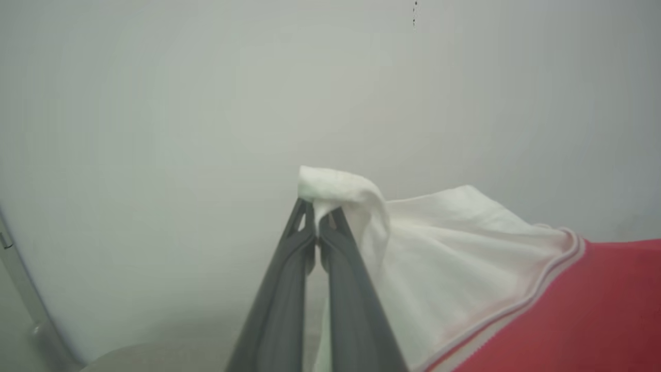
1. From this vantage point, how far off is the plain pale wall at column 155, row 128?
43.4 centimeters.
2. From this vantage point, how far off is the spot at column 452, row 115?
46.5 centimeters.
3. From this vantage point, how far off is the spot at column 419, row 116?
46.3 centimeters.
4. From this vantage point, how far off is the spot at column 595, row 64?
44.8 centimeters.
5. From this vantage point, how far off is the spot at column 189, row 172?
46.0 centimeters.
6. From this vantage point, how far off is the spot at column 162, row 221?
44.8 centimeters.
